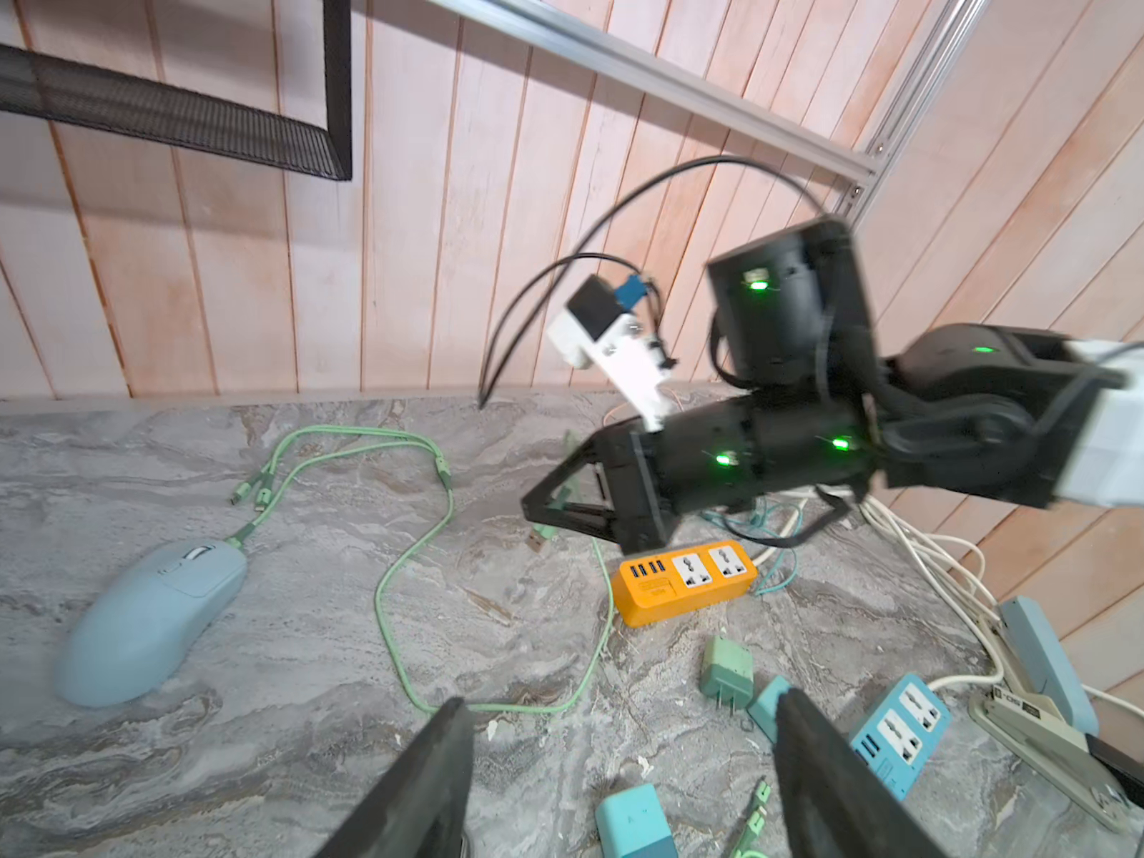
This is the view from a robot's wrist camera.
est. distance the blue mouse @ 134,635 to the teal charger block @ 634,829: 32.2 centimetres
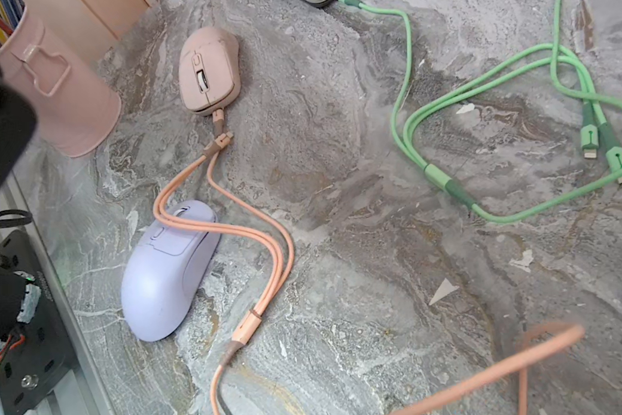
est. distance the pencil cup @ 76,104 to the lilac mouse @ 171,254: 24.9 centimetres
